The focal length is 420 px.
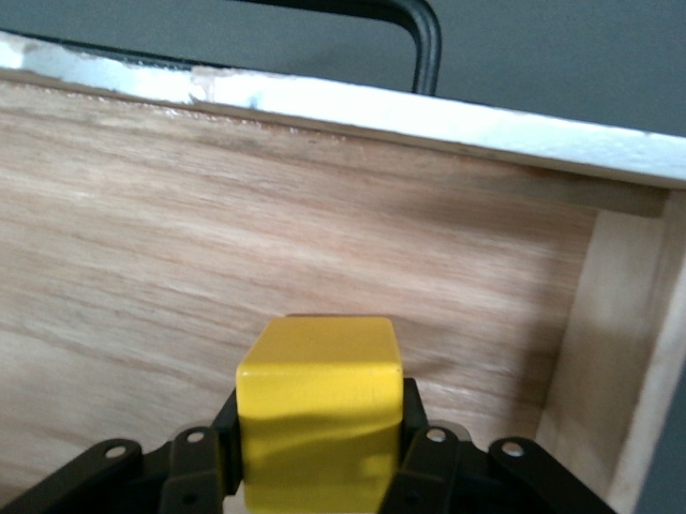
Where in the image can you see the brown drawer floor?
[268,235]

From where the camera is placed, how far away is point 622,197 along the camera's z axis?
124 millimetres

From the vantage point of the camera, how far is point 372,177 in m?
0.162

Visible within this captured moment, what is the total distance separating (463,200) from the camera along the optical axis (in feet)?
0.529

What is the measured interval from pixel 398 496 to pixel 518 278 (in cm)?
10.8

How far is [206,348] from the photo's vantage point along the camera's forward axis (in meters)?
0.183

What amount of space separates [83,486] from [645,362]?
0.501ft

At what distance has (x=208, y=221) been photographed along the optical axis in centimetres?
17.0

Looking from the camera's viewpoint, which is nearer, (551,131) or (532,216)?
(551,131)

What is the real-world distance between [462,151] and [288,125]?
0.165 ft

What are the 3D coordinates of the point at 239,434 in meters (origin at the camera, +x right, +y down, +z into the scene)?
(-0.034, 0.055, 0.130)

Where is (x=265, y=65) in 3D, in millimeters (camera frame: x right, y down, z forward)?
(-49, -118, 252)

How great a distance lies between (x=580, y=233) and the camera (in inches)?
6.32

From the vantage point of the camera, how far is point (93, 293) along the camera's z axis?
0.593ft

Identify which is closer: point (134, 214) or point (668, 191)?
point (668, 191)

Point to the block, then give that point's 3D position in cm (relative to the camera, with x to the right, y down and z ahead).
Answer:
(319,412), at (-0.8, 4.7, 12.5)

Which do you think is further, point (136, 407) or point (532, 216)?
point (136, 407)

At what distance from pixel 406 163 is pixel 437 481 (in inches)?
3.43

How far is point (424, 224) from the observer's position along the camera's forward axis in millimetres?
164
